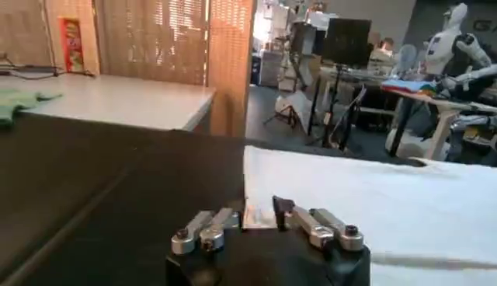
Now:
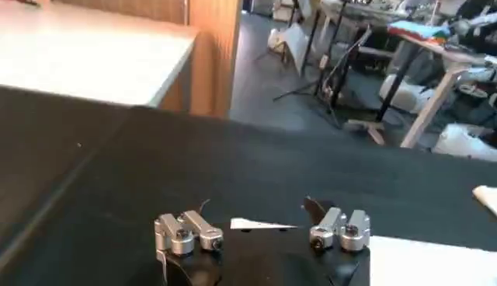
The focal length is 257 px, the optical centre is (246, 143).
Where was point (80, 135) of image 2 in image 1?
[135, 145]
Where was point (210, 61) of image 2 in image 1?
[226, 112]
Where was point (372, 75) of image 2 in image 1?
[376, 132]
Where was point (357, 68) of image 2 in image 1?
[361, 127]
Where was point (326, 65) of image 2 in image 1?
[329, 122]
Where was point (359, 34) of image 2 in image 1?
[355, 93]
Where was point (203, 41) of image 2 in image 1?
[219, 100]
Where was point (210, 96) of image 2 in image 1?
hidden
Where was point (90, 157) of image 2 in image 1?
[144, 156]
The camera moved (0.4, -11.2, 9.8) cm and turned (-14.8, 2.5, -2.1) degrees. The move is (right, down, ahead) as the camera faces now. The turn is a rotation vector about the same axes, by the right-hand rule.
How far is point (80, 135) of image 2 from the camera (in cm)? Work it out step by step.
In image 1: (135, 145)
Lens distortion: small
Corrected for the turn = (135, 145) rotated by (14.8, -2.5, 2.1) degrees = (118, 72)
Disparity in y = 72 − 135 = -63 px
Pixels from centre = 72 − 143 = -71 px
Depth = (focal length × move down − pixels from centre × move ahead) ÷ disparity = (257 × (-11.2) − (-71) × 9.8) ÷ (-63) = (-2878.4 − (-695.8)) ÷ (-63) = -2182.6 ÷ (-63) = 34.6 cm
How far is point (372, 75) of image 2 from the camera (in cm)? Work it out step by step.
In image 1: (376, 132)
Lens distortion: small
Corrected for the turn = (376, 132) rotated by (14.8, -2.5, 2.1) degrees = (369, 69)
Disparity in y = 69 − 75 = -6 px, too small to triangulate
Depth by eye ≈ 362.6 cm
